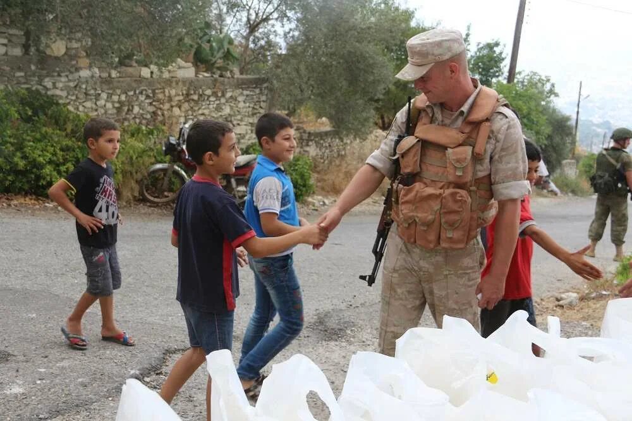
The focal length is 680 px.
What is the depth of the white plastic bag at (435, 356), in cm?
197.9
